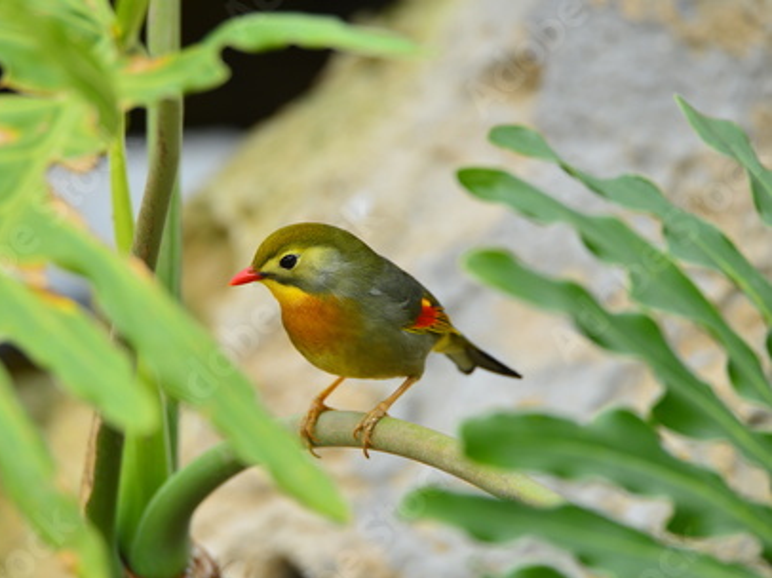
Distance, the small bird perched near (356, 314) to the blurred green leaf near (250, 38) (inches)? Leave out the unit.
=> 10.0
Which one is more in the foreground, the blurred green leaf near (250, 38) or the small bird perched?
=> blurred green leaf
